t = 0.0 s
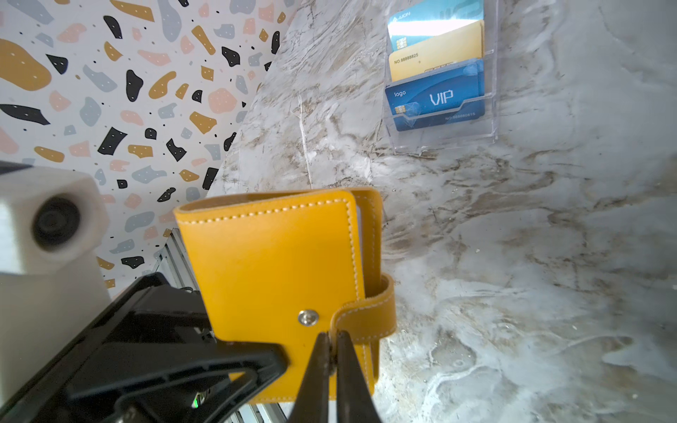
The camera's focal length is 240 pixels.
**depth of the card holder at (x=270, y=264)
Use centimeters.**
9.4

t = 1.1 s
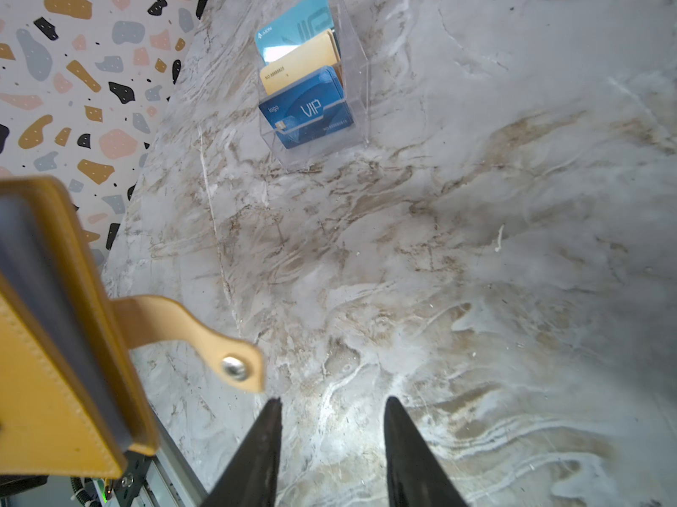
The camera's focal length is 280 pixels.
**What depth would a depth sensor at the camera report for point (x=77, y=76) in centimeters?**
48.8

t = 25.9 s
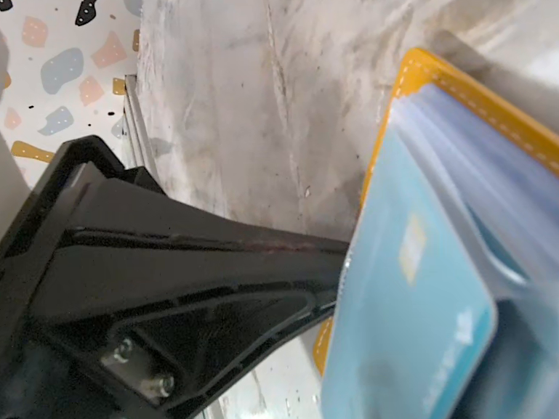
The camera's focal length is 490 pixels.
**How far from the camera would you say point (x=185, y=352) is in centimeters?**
15.5

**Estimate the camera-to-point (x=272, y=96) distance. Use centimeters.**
20.2

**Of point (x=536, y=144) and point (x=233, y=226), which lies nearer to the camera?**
point (x=536, y=144)

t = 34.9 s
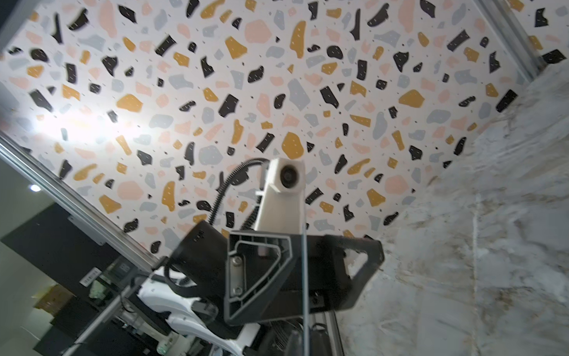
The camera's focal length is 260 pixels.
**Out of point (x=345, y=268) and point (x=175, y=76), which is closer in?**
point (x=345, y=268)

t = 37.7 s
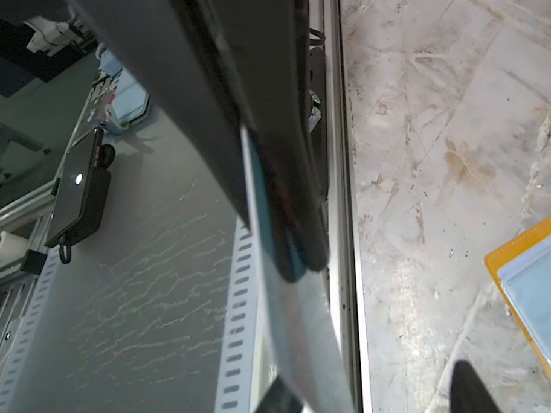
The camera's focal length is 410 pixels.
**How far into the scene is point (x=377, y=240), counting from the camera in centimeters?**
34.3

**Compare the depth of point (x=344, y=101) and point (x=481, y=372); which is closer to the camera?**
point (x=481, y=372)

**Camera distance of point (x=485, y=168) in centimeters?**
29.8

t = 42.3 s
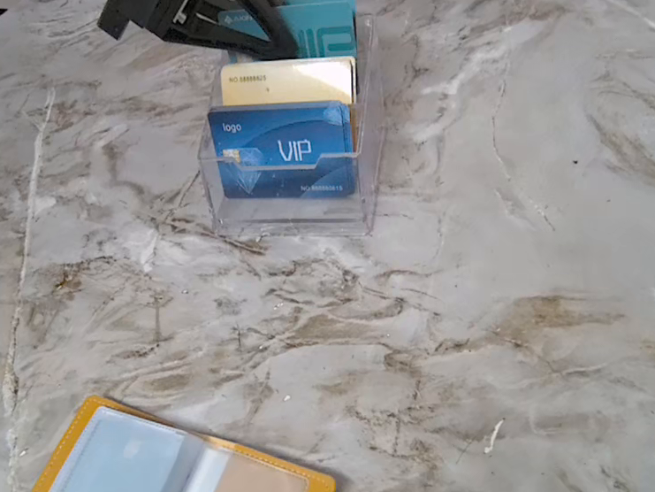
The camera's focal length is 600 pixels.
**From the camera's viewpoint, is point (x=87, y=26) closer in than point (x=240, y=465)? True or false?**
false

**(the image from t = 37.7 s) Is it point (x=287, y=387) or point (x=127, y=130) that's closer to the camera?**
point (x=287, y=387)

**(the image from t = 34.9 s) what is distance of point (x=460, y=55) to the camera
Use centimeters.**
62.4

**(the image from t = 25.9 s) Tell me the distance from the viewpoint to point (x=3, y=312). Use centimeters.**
12.8

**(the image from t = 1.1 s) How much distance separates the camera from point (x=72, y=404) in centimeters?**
8.8

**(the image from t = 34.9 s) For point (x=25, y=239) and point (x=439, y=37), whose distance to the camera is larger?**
point (x=25, y=239)

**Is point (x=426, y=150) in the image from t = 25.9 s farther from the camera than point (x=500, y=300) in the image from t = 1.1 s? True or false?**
false

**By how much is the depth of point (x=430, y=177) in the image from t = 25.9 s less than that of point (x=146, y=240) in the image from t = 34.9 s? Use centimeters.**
65.5

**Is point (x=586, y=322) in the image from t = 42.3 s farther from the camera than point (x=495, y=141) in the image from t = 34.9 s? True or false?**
false

